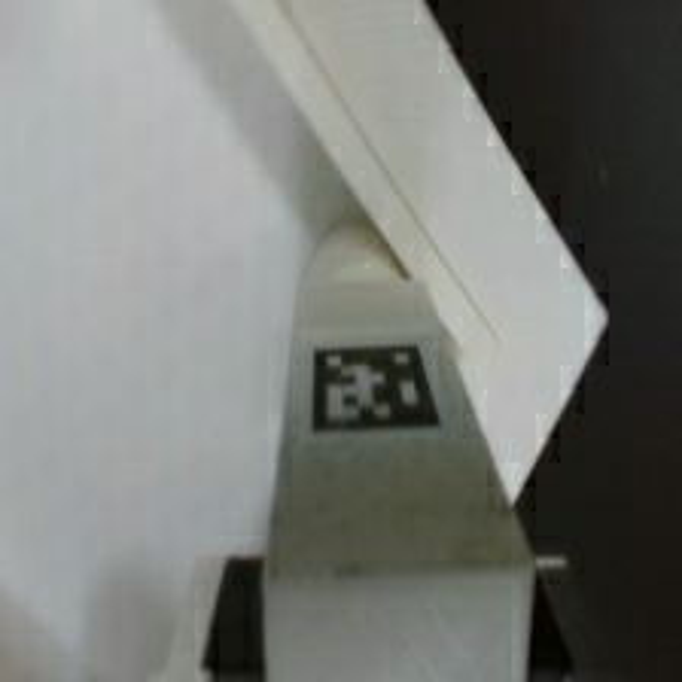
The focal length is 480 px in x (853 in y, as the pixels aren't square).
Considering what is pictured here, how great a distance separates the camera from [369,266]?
0.119 meters

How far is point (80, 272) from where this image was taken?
13.6 cm

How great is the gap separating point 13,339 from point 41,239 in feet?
0.064

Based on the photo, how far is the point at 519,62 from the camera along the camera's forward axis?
137 millimetres

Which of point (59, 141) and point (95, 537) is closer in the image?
point (59, 141)

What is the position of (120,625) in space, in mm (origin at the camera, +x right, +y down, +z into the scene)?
(-73, 53, 156)

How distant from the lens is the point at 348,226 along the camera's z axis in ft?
0.448

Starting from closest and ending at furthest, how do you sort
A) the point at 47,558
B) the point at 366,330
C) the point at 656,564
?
the point at 366,330, the point at 47,558, the point at 656,564

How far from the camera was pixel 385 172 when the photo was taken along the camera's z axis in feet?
0.366

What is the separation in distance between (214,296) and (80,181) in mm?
39

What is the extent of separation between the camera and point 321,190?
137 mm

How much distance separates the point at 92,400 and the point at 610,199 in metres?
0.159

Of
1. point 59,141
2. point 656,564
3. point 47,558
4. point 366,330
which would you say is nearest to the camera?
point 366,330

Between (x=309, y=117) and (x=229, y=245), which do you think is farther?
(x=229, y=245)

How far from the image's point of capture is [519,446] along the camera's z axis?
0.127 meters

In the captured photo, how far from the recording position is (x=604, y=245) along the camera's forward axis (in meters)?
0.149

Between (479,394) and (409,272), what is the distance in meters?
0.026

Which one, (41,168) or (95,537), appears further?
(95,537)

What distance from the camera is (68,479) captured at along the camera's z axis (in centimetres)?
14.6

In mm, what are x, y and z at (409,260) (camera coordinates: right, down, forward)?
(15, -10, 116)

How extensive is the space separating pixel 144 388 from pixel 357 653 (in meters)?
0.106

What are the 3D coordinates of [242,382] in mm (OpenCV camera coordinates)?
(-31, 8, 145)

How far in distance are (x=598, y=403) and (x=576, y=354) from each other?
0.042 m
